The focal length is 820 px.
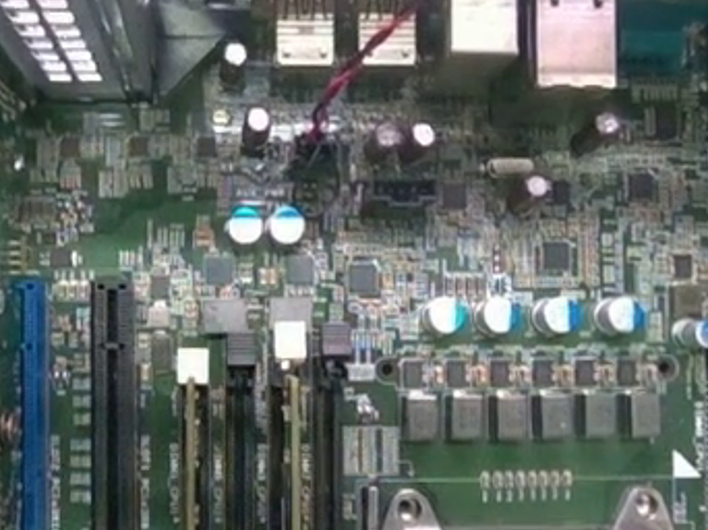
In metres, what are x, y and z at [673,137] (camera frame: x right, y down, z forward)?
(0.075, -0.030, 0.210)

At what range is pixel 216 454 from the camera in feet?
0.602

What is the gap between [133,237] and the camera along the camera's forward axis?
0.187m

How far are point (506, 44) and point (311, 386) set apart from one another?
3.29 inches

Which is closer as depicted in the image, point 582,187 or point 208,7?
point 208,7

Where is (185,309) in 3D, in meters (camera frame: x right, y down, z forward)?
(-0.039, 0.010, 0.187)

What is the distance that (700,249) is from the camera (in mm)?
208

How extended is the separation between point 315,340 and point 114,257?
5.0 centimetres

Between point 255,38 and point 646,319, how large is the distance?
113 millimetres

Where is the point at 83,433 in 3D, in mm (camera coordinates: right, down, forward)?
(-62, 39, 181)

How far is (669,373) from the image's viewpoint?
204 mm

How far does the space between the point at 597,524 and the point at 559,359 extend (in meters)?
0.040

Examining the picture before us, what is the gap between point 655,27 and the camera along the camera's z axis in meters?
0.204

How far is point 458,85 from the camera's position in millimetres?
194

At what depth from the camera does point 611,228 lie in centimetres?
20.5

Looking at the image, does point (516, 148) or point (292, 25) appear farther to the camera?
point (516, 148)

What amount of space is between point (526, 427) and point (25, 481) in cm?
11.3

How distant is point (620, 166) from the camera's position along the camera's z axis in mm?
208

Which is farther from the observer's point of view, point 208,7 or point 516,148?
point 516,148

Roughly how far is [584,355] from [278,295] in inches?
2.90

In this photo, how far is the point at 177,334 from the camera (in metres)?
0.186
